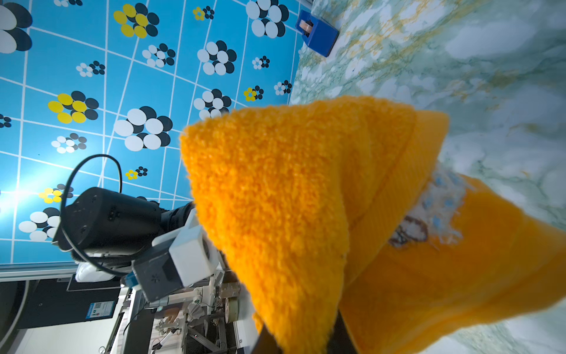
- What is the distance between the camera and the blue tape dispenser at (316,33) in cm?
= 49
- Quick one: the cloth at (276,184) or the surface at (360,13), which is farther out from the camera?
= surface at (360,13)
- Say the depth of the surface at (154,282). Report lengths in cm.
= 14
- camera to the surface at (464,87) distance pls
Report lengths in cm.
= 24
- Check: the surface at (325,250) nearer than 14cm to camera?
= Yes
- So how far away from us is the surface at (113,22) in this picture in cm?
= 54
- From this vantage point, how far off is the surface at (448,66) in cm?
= 26
